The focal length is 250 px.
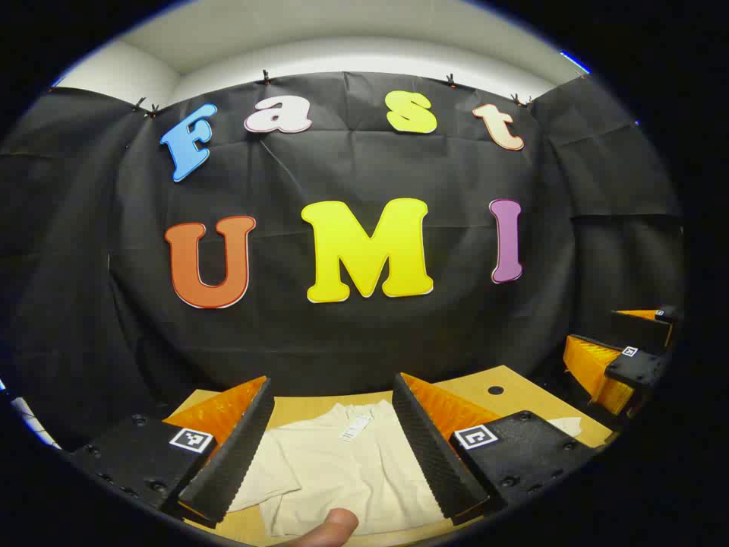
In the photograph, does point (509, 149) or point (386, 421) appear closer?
point (386, 421)

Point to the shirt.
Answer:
(338, 472)

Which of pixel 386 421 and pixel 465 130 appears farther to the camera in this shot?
pixel 465 130

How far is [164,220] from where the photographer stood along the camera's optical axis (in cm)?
56.1

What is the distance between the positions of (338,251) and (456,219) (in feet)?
1.147

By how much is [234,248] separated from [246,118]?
0.512 meters

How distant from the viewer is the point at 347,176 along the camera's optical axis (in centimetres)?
61.3

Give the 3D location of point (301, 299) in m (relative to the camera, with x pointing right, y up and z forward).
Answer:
(-0.162, -0.077, 0.611)

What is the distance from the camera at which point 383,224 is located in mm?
618

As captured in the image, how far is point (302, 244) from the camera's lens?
60.5cm

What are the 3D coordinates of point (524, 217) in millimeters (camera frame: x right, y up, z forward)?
(546, 214, 675)

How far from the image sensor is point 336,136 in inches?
24.12

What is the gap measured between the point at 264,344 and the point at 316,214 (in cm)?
42.5

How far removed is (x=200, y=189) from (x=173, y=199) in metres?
0.109

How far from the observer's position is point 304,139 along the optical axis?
599mm

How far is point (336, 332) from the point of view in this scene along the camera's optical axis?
62.4 cm

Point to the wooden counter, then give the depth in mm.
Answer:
(520, 387), 551 mm

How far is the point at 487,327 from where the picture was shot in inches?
26.36
